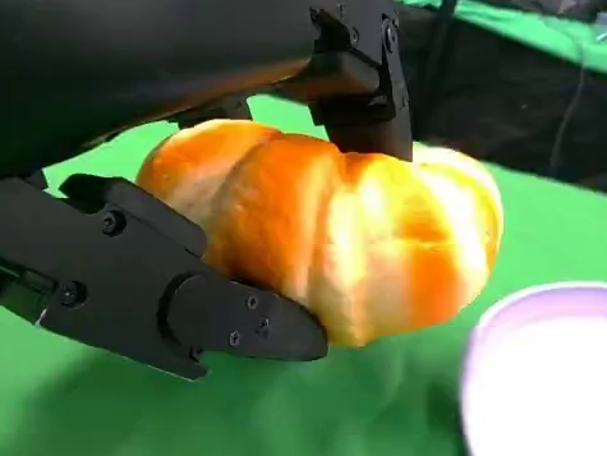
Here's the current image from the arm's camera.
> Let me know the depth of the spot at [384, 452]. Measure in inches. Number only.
6.4
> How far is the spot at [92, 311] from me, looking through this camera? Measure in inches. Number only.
3.3
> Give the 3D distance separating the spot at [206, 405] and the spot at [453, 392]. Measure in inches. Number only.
3.6
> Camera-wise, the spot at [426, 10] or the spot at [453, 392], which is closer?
spot at [453, 392]
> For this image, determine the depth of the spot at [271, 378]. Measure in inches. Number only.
7.2
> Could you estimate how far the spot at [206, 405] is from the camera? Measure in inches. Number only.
6.7
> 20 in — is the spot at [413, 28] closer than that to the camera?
no
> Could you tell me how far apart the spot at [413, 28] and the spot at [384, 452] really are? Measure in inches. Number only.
30.8
